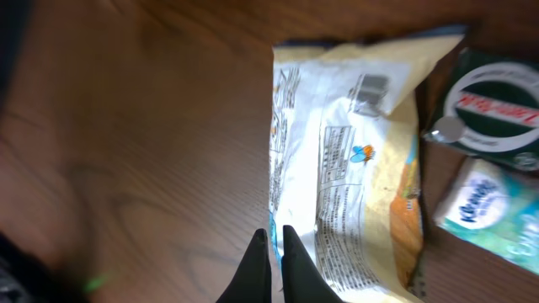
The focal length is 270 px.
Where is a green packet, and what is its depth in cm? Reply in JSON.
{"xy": [487, 213], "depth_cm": 17.0}
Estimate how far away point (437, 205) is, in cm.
20.7
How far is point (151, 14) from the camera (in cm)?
30.1
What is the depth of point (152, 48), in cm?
30.3
